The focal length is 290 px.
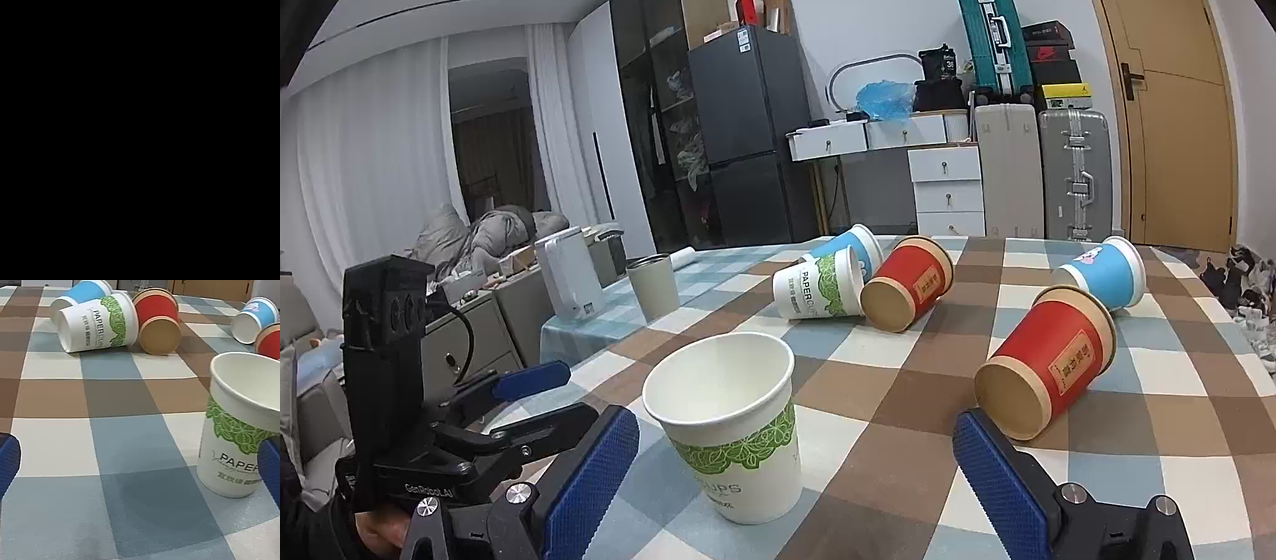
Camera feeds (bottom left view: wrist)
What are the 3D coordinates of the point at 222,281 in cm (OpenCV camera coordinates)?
(80.8, -130.5, 242.9)

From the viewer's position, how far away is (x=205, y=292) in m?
2.45

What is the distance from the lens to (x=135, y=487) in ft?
0.65

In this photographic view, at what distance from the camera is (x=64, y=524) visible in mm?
166

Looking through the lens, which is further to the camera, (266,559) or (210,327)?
(210,327)

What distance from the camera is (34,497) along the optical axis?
0.18 metres

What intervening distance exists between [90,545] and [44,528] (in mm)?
30

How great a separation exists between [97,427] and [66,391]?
0.200 ft

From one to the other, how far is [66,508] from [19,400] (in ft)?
0.42

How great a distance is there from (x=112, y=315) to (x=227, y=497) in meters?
0.24

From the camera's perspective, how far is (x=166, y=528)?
174 mm

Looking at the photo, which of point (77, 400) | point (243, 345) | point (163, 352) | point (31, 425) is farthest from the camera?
point (243, 345)

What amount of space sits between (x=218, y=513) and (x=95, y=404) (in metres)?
0.15

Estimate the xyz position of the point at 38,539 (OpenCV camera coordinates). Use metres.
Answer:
(-0.059, 0.074, 0.154)

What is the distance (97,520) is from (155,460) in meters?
0.07

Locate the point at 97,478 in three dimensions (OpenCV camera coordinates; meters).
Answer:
(-0.030, 0.043, 0.199)

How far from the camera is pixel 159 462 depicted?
0.22 metres

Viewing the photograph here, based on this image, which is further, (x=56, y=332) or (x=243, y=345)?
(x=243, y=345)

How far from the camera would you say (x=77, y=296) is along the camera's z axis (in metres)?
0.37

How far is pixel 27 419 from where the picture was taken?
23.6 centimetres

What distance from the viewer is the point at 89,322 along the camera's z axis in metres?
0.32

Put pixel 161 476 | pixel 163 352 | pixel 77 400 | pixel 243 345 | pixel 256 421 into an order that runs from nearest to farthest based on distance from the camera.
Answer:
pixel 256 421, pixel 161 476, pixel 77 400, pixel 163 352, pixel 243 345

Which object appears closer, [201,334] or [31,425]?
[31,425]
